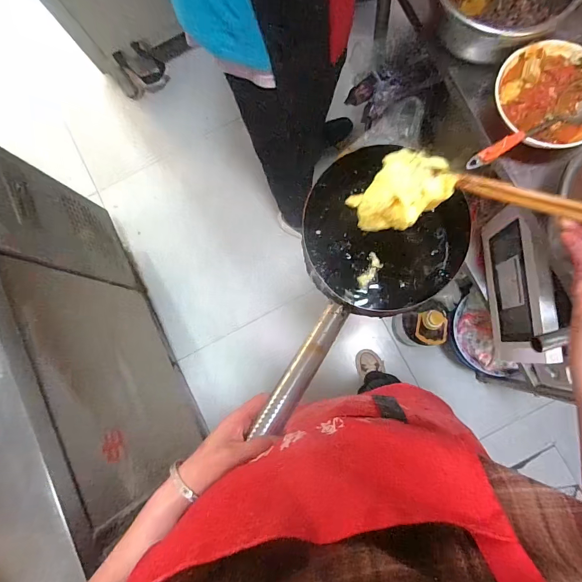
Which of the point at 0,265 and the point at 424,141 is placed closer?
the point at 0,265

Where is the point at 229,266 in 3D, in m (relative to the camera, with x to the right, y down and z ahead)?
(-0.249, -0.097, 1.545)

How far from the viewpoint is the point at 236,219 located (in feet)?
5.110

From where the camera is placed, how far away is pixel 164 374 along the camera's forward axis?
3.976 feet

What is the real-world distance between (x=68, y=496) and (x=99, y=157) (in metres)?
1.417

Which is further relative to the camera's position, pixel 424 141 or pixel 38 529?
pixel 424 141

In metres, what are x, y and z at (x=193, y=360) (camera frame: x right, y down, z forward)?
(-0.381, 0.285, 1.461)

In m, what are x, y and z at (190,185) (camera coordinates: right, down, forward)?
(-0.428, -0.454, 1.646)

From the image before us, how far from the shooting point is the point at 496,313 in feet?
2.800

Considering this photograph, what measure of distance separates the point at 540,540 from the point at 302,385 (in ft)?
0.771

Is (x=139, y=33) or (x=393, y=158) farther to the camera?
(x=139, y=33)

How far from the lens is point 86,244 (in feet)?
3.882

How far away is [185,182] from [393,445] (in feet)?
5.250

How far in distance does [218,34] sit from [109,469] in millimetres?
881

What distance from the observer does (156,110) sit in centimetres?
166.6

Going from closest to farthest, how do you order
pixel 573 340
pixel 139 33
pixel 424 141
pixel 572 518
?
pixel 572 518 → pixel 573 340 → pixel 424 141 → pixel 139 33

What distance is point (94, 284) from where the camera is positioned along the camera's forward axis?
1122 millimetres

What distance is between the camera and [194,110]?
1.632 metres

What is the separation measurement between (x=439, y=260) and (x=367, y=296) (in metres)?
0.102

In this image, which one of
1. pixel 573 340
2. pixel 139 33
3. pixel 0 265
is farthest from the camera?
pixel 139 33

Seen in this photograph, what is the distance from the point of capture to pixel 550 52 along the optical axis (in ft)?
1.876

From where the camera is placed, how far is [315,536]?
0.190m

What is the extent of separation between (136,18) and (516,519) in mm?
1765
